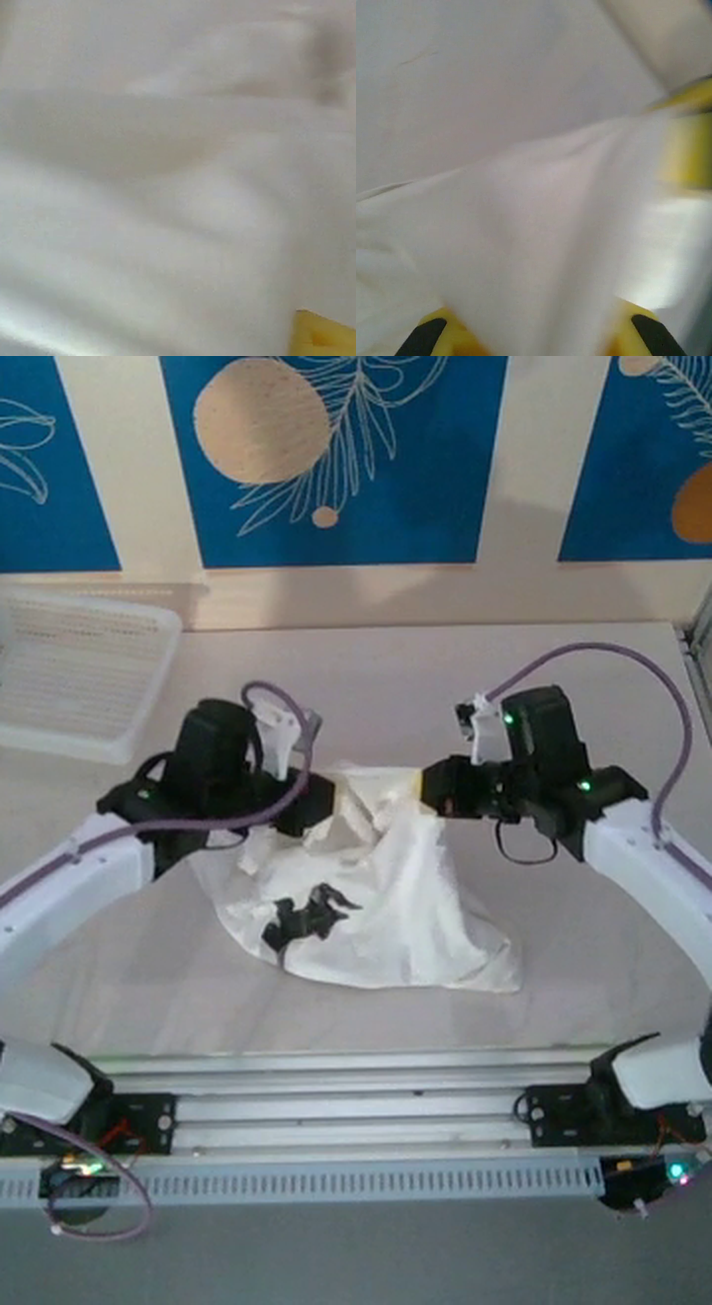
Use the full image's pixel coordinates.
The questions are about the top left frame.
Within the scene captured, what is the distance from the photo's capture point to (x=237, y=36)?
0.382 metres

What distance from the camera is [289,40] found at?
34.4 centimetres

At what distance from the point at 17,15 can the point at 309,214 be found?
487mm

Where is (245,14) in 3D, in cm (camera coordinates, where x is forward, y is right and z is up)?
(38.0, 4.7, 11.6)

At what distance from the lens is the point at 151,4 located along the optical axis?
0.466 metres

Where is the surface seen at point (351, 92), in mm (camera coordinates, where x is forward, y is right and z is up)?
(303, 100, 49)

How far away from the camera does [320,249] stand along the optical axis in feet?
0.926

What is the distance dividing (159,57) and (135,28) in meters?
0.050

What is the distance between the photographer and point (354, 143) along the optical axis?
0.292 m

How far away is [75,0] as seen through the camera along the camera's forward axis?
56.1 cm

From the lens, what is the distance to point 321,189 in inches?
11.43

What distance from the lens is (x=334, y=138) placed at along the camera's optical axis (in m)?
0.300
